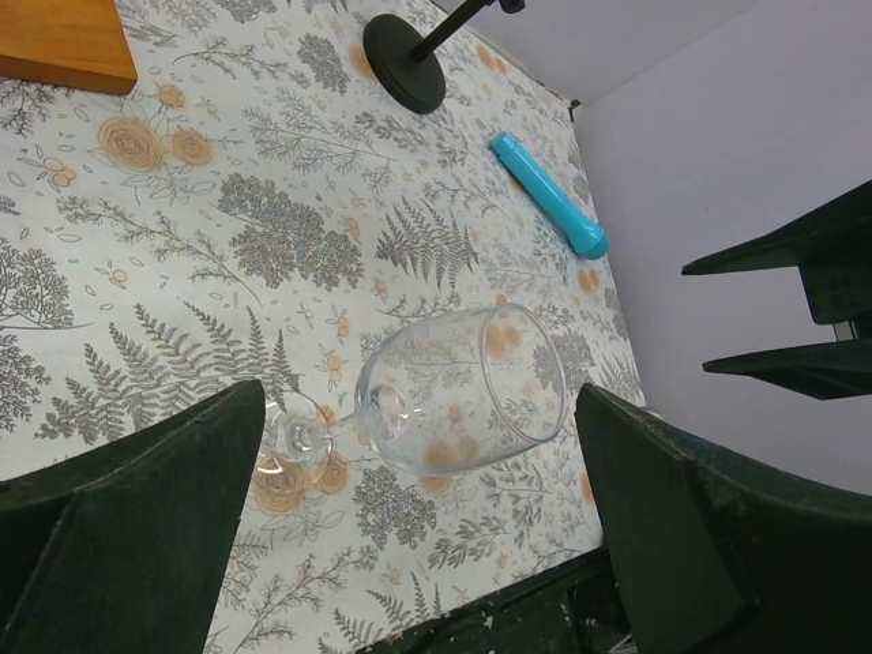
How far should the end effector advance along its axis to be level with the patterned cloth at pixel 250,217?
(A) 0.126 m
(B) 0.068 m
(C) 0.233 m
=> C
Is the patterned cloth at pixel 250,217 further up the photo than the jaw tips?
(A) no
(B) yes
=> B
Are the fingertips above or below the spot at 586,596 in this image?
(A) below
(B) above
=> B
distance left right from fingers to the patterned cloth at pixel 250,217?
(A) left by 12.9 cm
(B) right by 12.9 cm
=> A
